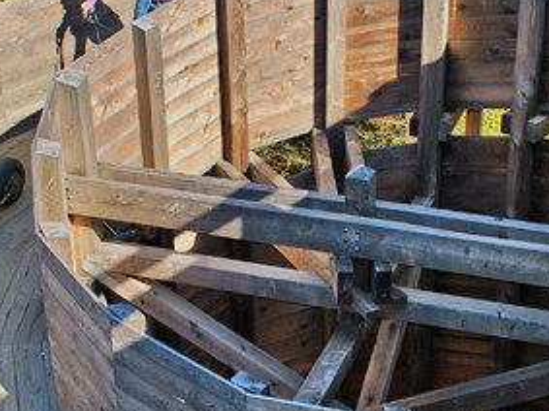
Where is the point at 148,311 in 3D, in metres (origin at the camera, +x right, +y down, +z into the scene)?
(-0.82, 0.69, 7.36)

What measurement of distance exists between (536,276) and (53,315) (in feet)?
9.48

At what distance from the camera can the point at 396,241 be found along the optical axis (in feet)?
20.3

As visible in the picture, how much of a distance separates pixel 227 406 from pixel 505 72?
19.0 ft

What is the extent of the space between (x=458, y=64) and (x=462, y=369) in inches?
138

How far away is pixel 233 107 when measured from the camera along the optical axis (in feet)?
30.3

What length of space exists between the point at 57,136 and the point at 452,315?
259 cm

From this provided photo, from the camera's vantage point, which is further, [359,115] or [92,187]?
[359,115]

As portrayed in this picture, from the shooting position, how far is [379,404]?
7240mm

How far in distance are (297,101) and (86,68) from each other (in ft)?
9.66

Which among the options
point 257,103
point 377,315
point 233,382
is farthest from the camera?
point 257,103

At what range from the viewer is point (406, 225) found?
6.21 meters

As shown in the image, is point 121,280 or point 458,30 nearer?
point 121,280

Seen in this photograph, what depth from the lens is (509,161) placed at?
1075 centimetres

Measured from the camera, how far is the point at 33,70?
10.5 metres

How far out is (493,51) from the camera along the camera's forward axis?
10240mm

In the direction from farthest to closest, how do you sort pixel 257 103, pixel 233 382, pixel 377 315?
pixel 257 103
pixel 377 315
pixel 233 382

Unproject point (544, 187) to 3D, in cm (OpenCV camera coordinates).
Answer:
(265, -18, 1097)

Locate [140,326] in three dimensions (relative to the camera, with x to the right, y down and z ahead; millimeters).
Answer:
(-692, 629, 5862)

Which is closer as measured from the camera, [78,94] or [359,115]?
[78,94]

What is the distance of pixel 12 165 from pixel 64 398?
3.22 metres

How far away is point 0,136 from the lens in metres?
10.3

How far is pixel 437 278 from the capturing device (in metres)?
11.6
